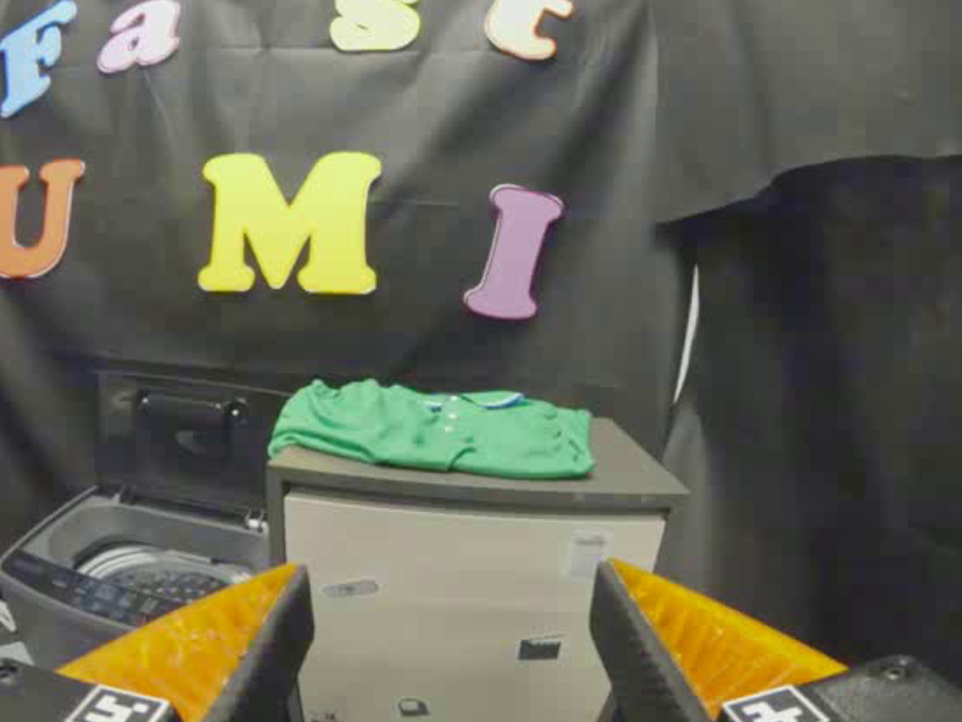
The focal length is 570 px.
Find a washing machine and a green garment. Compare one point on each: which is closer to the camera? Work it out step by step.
Washing machine: pixel (153, 540), depth: about 73.5 cm
Green garment: pixel (495, 435), depth: about 58.6 cm
Compare the depths: 58.6 < 73.5
Closer to the camera: green garment
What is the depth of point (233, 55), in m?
0.968
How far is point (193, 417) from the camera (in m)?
0.765
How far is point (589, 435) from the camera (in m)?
0.663
